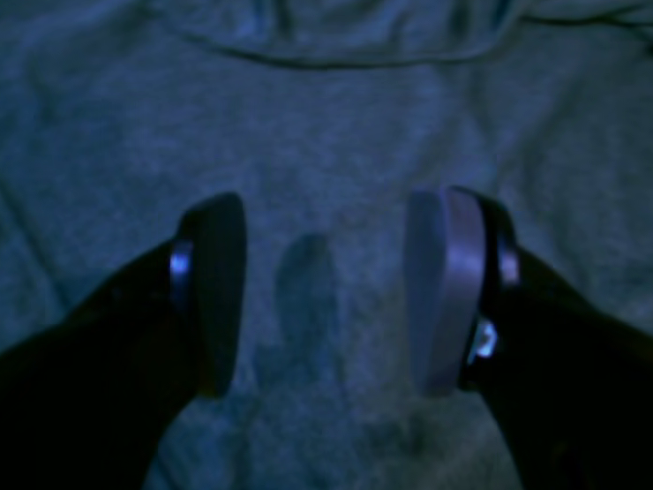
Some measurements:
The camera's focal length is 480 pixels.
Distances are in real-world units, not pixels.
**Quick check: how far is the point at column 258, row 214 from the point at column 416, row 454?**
About 0.112 m

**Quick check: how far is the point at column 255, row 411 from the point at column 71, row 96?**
About 0.134 m

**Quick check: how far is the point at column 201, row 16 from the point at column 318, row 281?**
About 0.113 m

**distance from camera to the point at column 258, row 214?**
About 0.185 m

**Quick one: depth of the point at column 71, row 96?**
About 0.177 m

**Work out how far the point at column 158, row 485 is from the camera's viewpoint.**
About 0.168 m

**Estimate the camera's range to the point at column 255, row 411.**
About 0.176 m

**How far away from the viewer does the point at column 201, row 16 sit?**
About 0.190 m

